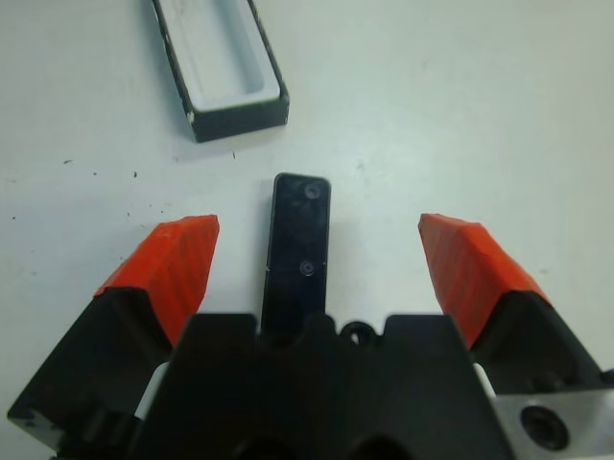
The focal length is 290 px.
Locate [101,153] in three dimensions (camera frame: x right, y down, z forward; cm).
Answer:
(-10.6, -4.6, 13.9)

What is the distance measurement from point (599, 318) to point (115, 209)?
10.77 inches

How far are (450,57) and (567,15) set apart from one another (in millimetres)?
127

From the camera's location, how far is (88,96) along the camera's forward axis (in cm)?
14.3

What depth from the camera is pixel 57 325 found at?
0.406 ft

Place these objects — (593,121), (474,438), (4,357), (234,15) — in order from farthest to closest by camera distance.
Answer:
(593,121), (234,15), (4,357), (474,438)

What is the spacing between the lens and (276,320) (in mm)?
126

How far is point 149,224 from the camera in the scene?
0.137 m

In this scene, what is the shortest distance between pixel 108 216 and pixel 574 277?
257 millimetres

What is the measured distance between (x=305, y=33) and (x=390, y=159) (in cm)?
9.2

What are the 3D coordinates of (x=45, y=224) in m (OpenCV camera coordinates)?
(-0.125, -0.011, 0.130)

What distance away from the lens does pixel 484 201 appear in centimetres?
16.9

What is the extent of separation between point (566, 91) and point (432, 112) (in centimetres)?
11.0

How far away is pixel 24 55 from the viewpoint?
5.57 inches

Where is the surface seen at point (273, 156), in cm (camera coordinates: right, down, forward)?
(-2.3, -4.9, 15.3)

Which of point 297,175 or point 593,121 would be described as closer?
point 297,175

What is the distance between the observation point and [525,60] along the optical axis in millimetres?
195

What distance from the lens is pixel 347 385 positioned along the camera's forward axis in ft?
0.160

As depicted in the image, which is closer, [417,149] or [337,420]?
[337,420]

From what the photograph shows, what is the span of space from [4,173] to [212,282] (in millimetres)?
111

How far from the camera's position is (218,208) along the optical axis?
144 millimetres

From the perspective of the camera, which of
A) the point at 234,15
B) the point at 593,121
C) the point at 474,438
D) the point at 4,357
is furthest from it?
the point at 593,121

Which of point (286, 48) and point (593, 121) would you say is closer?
point (286, 48)
